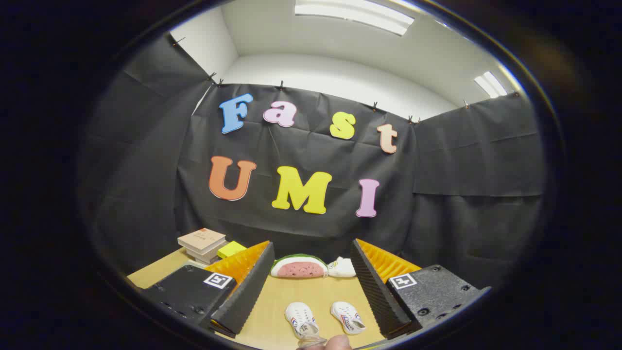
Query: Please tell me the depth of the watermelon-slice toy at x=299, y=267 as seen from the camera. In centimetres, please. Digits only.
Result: 64.3
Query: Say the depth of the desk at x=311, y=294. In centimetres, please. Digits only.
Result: 51.2
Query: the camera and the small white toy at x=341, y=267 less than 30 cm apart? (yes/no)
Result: No.
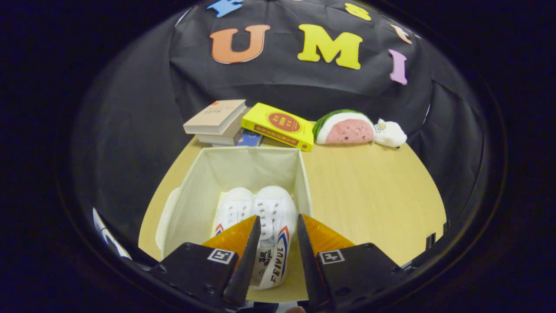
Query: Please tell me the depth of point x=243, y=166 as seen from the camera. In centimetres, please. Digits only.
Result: 27.3
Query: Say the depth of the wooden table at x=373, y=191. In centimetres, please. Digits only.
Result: 36.3
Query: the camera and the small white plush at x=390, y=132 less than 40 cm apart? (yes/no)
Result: No.
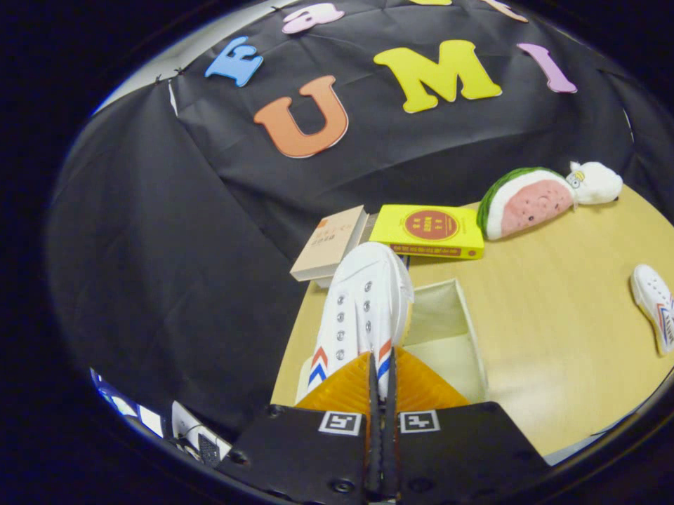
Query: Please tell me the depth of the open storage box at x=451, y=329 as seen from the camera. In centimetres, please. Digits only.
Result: 30.2
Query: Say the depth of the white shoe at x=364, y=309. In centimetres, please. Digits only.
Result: 15.7
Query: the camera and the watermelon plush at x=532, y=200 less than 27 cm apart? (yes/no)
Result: No.
